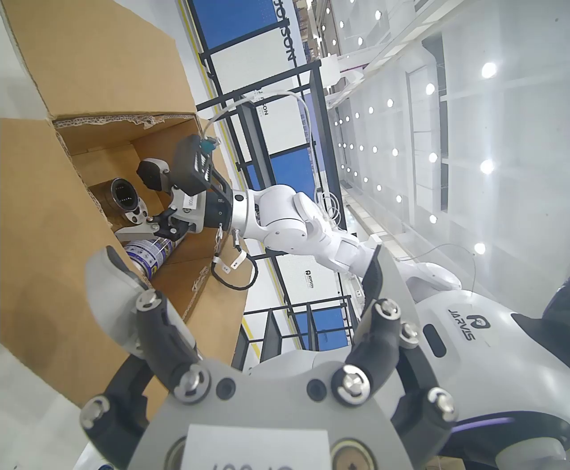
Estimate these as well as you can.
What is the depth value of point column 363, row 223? about 592.8 cm
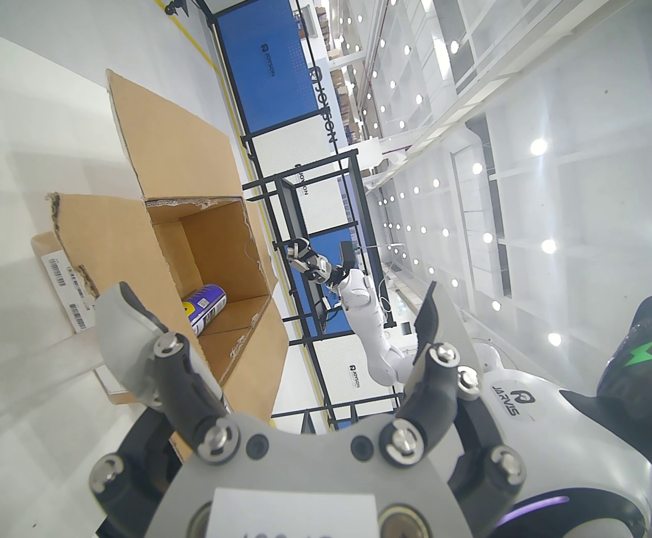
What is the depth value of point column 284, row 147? about 308.5 cm
